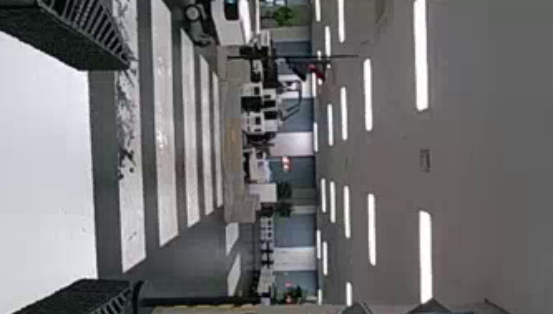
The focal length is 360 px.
In this picture, how far from the camera is the point at (522, 57) in meters? Leave out the unit.
=> 2.49
what's the real distance the point at (522, 57) to the point at (95, 73)
(in meters) Leave out the unit.
=> 2.74
Along the viewing direction, how far away is the point at (347, 298) in meters? Leave out the unit.
=> 8.53
Give me the direct distance from the point at (347, 298) to the point at (396, 308). (in meters) Leave out the unit.
=> 6.19
How far away from the viewer does the point at (148, 117) sit in meters? Leave out the unit.
=> 2.91
